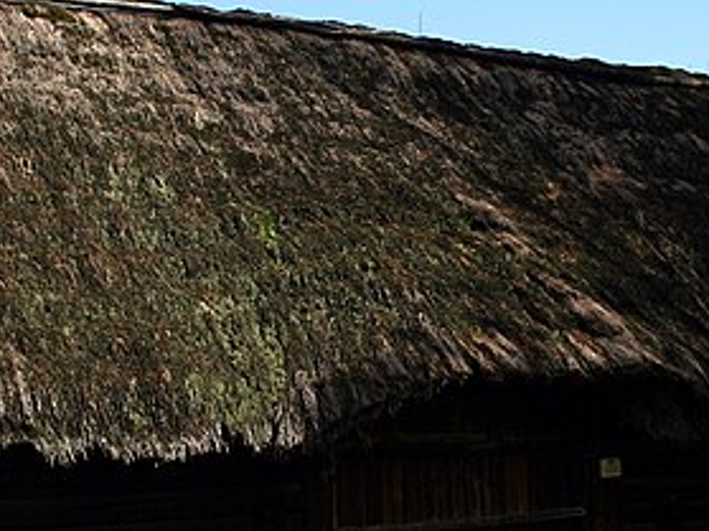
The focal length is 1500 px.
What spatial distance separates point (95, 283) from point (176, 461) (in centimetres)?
150

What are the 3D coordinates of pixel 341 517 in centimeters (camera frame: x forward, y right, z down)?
(1183, -10, 200)

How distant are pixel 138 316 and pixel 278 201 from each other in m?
2.21

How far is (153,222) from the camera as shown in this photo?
38.8 ft

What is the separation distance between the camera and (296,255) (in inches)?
474

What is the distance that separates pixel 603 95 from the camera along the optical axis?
17.3m

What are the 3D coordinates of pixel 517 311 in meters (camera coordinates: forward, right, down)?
(12.33, 1.31, 0.38)

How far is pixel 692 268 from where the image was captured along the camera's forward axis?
566 inches

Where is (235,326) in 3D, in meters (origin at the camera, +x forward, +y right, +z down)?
(11.11, -0.89, 0.45)

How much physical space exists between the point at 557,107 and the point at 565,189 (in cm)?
189

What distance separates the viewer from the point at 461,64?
16.6 meters

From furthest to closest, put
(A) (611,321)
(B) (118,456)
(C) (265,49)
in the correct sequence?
(C) (265,49)
(A) (611,321)
(B) (118,456)

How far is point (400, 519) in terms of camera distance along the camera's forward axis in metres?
12.1

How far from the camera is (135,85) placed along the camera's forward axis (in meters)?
13.5

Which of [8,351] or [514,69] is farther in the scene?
[514,69]

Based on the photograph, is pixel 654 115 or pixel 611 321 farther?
pixel 654 115

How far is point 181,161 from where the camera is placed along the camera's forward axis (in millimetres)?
12657

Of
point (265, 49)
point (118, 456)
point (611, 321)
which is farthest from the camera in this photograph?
point (265, 49)

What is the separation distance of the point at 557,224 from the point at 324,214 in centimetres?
255

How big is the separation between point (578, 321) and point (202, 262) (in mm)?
3188

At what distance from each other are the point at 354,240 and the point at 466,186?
199 cm

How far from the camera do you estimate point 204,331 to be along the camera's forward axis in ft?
35.9

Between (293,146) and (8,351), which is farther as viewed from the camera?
(293,146)
